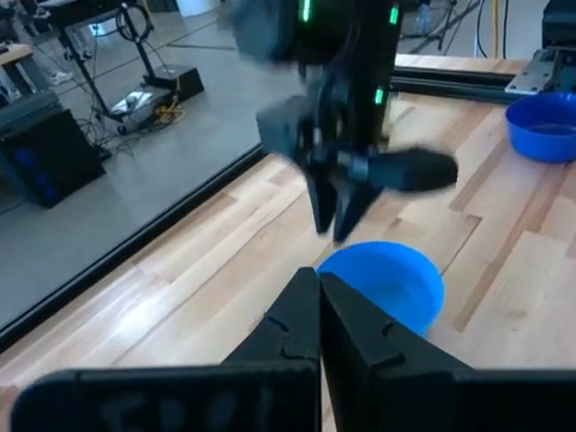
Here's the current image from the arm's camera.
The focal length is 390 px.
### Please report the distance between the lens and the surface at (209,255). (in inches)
19.8 inches

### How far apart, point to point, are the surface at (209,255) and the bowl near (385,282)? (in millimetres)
232 millimetres

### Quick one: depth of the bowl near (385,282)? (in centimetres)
38.5 centimetres

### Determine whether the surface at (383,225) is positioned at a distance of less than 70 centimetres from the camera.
Yes

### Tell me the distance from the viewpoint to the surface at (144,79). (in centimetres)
340.3 centimetres

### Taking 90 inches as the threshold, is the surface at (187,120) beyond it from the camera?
Yes

